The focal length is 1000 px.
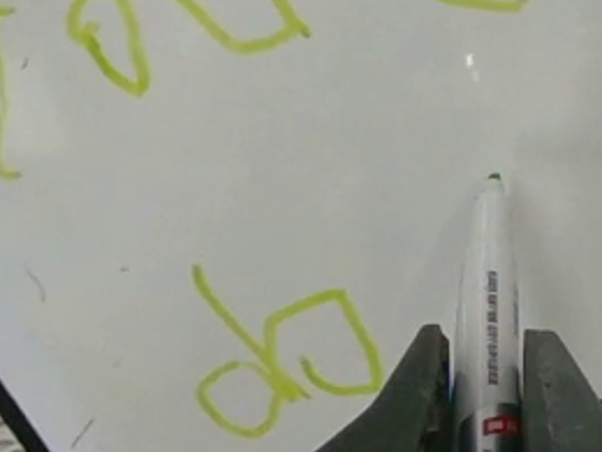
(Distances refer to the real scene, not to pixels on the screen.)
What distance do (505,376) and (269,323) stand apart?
12.6 cm

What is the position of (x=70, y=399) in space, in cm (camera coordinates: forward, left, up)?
(27.6, 5.8, -4.5)

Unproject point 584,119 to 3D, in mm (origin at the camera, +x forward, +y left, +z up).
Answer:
(216, -63, 24)

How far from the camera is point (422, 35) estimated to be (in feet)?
0.701

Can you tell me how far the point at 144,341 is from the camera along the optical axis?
0.263m

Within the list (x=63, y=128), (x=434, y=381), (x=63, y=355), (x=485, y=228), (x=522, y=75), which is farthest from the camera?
(x=63, y=355)

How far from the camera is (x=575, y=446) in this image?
0.095 metres

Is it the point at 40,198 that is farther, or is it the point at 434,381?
the point at 40,198

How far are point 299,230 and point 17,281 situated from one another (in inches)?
2.82

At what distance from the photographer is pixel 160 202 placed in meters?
0.243

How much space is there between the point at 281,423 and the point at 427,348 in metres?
0.141

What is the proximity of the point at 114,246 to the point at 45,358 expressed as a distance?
40mm

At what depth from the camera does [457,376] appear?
0.453 feet

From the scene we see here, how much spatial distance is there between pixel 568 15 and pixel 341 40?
0.049 m

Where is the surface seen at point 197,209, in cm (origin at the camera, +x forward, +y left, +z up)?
(24.2, 2.3, 0.4)

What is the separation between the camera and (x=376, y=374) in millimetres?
257

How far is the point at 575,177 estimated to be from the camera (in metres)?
0.222

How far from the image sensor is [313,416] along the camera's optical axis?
0.266 m

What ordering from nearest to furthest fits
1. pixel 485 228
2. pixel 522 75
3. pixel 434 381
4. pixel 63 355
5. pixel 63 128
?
1. pixel 434 381
2. pixel 485 228
3. pixel 522 75
4. pixel 63 128
5. pixel 63 355

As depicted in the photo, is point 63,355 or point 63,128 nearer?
point 63,128

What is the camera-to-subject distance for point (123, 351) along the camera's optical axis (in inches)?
10.45

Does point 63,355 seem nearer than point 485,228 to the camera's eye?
No
